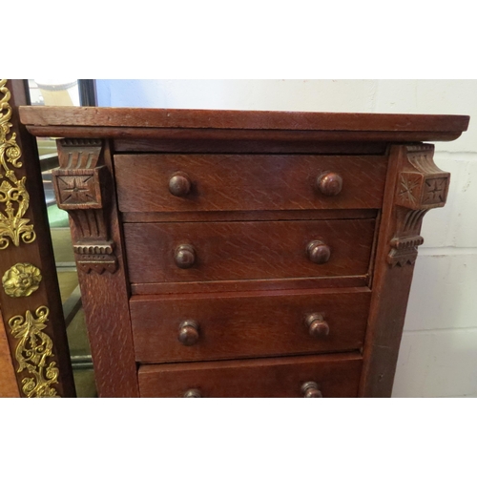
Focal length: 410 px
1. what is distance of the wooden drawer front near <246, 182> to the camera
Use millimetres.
roughly 566 mm
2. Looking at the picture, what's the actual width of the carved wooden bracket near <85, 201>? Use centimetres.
roughly 6.4 cm
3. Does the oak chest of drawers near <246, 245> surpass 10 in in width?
yes
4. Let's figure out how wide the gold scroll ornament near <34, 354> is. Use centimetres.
roughly 5.7 cm
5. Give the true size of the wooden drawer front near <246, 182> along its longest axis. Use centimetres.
roughly 36.8 cm
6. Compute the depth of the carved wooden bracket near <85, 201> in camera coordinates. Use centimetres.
roughly 52.2 cm
